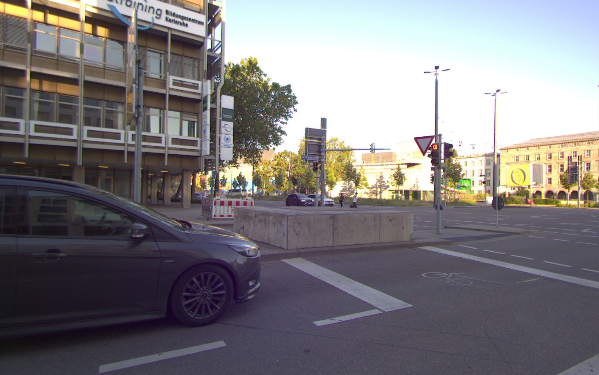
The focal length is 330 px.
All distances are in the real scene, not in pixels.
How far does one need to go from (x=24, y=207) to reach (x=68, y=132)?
21.8 meters

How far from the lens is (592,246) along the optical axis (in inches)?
376

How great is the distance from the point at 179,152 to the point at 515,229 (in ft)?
67.5

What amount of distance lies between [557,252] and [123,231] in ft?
32.1

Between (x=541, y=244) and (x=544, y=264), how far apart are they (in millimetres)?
3253

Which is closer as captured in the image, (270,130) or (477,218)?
(477,218)

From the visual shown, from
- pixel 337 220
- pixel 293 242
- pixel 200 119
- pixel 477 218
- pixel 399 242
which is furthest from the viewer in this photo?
pixel 200 119

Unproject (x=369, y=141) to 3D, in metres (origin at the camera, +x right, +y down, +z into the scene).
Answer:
(6.64, -4.10, 31.22)

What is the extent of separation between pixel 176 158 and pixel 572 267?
77.1ft

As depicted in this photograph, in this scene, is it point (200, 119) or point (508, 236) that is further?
point (200, 119)

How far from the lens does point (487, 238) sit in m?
10.6

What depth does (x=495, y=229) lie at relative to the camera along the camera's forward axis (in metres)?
12.8

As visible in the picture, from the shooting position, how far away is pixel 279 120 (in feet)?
117

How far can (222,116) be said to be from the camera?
89.8ft

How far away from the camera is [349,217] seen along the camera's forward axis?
8.12 metres

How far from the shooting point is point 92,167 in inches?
1094

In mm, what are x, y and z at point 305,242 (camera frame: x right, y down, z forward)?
(148, 1188, 7520)

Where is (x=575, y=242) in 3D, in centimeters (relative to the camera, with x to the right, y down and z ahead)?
(853, 163, 1019)

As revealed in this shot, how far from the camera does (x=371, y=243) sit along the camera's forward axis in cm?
830

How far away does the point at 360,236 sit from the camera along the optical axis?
27.4 feet

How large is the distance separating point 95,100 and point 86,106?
2830 mm

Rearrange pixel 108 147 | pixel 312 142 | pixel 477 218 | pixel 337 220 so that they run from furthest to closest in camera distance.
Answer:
pixel 312 142, pixel 108 147, pixel 477 218, pixel 337 220

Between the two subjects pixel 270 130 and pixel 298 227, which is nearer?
pixel 298 227
